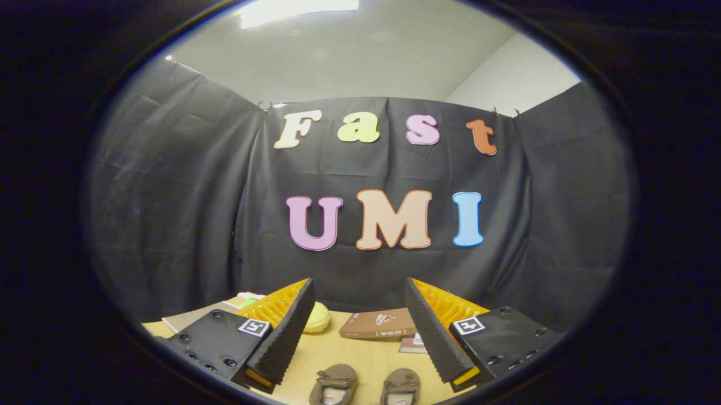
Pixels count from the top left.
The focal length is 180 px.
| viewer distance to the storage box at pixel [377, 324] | 50.1 cm |
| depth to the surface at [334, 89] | 172.0 cm |
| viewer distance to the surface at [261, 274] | 88.7 cm |
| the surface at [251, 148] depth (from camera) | 101.5 cm |
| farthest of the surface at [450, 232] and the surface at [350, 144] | The surface at [350, 144] |
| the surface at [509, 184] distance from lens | 78.9 cm |
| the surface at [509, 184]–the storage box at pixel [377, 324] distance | 101.3 cm |
